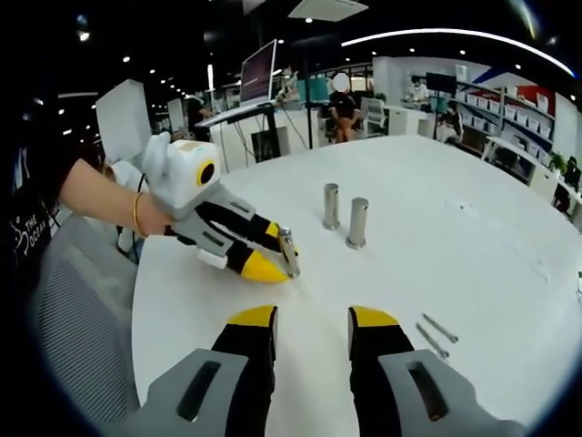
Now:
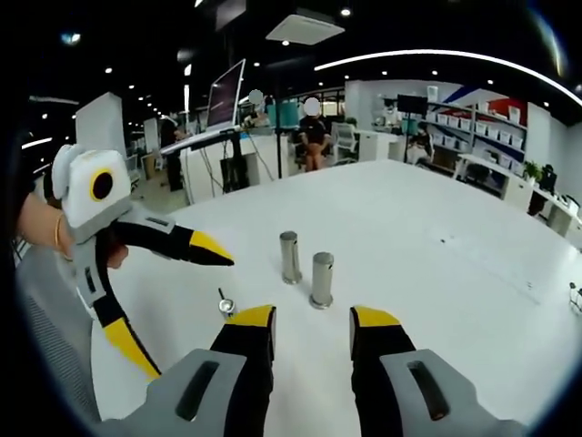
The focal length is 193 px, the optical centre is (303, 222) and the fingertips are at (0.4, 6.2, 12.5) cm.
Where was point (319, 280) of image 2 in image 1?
[356, 222]
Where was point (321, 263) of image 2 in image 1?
[358, 204]
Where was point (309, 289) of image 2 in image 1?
[346, 231]
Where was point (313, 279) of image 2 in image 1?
[350, 222]
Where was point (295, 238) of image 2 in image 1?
[336, 188]
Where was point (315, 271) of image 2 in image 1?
[352, 214]
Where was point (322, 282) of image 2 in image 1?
[358, 223]
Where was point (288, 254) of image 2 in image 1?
[330, 203]
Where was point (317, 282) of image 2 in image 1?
[354, 224]
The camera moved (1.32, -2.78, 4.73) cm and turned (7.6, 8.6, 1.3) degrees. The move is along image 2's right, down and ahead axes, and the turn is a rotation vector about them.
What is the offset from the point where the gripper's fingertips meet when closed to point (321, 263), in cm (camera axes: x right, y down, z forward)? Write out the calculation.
In image 1: (358, 204)
Lens distortion: small
Corrected for the turn = (358, 204) rotated by (-7.6, -8.6, -1.3) degrees = (327, 229)
Parallax in y = 229 − 263 = -34 px
Pixels from centre = 229 − 222 = 7 px
Depth = (focal length × move down − pixels from centre × move ahead) ÷ parallax = (193 × (-2.78) − 7 × 4.73) ÷ (-34) = (-536.54 − 33.11) ÷ (-34) = -569.65 ÷ (-34) = 16.8 cm
Right of the camera = (x − centre x) × depth ÷ focal length = (321 − 303) × 16.8 ÷ 193 = 1.6 cm
Down from the camera = (y − centre y) × depth ÷ focal length = (263 − 222) × 16.8 ÷ 193 = 3.6 cm
From the fingertips = (right, down, depth) − fingertips = (1.6, 3.6, 16.8) − (0.4, 6.2, 12.5) = (1.2, -2.6, 4.3) cm
Is that point where the fingertips would close? no
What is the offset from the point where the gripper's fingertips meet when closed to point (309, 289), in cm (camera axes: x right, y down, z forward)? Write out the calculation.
In image 1: (346, 231)
Lens distortion: small
Corrected for the turn = (346, 231) rotated by (-7.6, -8.6, -1.3) degrees = (317, 256)
Parallax in y = 256 − 289 = -33 px
Pixels from centre = 256 − 222 = 34 px
Depth = (focal length × move down − pixels from centre × move ahead) ÷ parallax = (193 × (-2.78) − 34 × 4.73) ÷ (-33) = (-536.54 − 160.82) ÷ (-33) = -697.36 ÷ (-33) = 21.1 cm
Right of the camera ≈ 0.7 cm
Down from the camera ≈ 7.6 cm
From the fingertips = (right, down, depth) − fingertips = (0.7, 7.6, 21.1) − (0.4, 6.2, 12.5) = (0.3, 1.4, 8.6) cm
Is that point where the fingertips would close? no
